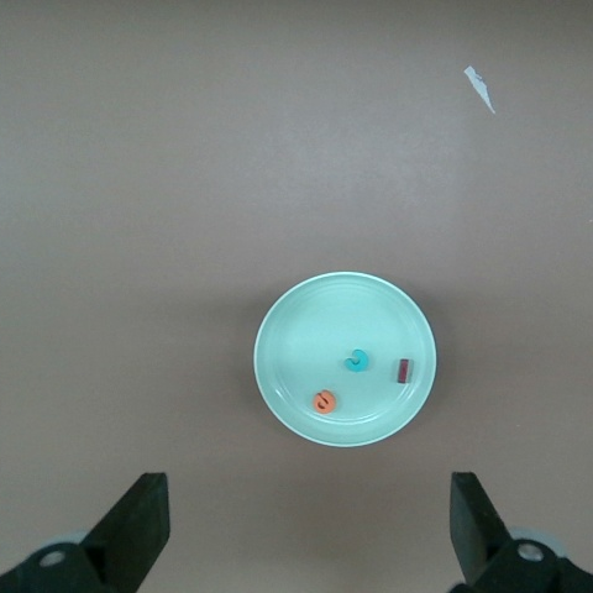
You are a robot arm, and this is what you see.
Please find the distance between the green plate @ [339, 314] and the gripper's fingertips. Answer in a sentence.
From the fingertips, the distance to the green plate @ [339, 314] comes to 14.7 in.

